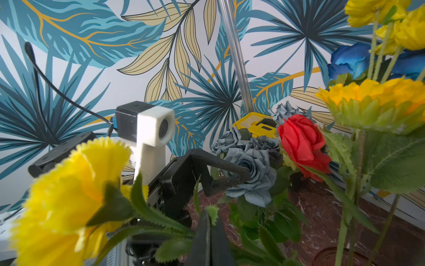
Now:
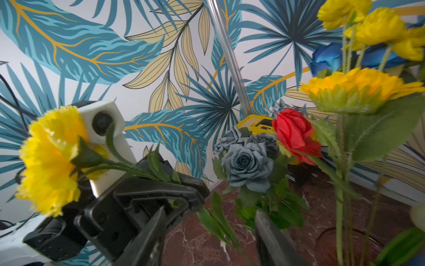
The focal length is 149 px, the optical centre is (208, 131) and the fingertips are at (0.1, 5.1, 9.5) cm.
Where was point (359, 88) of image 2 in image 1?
[397, 104]
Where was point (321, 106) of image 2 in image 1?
[341, 119]
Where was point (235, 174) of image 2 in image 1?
[233, 183]
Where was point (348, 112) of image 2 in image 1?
[376, 130]
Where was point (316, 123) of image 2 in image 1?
[329, 136]
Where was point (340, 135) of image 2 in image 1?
[359, 154]
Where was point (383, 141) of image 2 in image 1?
[415, 171]
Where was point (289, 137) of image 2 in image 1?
[296, 148]
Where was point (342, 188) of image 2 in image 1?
[353, 213]
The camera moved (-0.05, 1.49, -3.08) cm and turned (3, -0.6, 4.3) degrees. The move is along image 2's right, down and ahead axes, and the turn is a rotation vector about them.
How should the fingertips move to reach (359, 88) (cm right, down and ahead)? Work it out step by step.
Same point in image 1: (397, 104)
Lens distortion: small
Corrected for the turn = (397, 104) rotated by (-3, 0.6, -4.3) degrees = (397, 98)
Disparity in x = 397 - 359 = 38 px
Pixels from centre = 397 - 208 = 189 px
Depth = (focal length × move right - pixels from centre × move ahead) / disparity = (149 × (-0.05) - 189 × (-3.08)) / 38 = (-7.45 - (-582.12)) / 38 = 574.67 / 38 = 15.1 cm
Right of the camera ≈ 15.3 cm
Down from the camera ≈ -4.0 cm
From the fingertips = (right, down, depth) - fingertips = (15.3, -4.0, 15.1) - (0.1, 5.1, 9.5) = (15.2, -9.1, 5.6) cm
Would the fingertips close on that exact spot? no
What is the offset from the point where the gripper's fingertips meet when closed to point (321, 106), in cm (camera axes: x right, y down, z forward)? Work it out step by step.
Same point in image 1: (341, 119)
Lens distortion: small
Corrected for the turn = (341, 119) rotated by (-3, 0.6, -4.3) degrees = (342, 117)
Disparity in x = 342 - 321 = 21 px
Pixels from centre = 342 - 208 = 134 px
Depth = (focal length × move right - pixels from centre × move ahead) / disparity = (149 × (-0.05) - 134 × (-3.08)) / 21 = (-7.45 - (-412.72)) / 21 = 405.27 / 21 = 19.3 cm
Right of the camera ≈ 14.6 cm
Down from the camera ≈ -3.0 cm
From the fingertips = (right, down, depth) - fingertips = (14.6, -3.0, 19.3) - (0.1, 5.1, 9.5) = (14.5, -8.1, 9.8) cm
Would the fingertips close on that exact spot? no
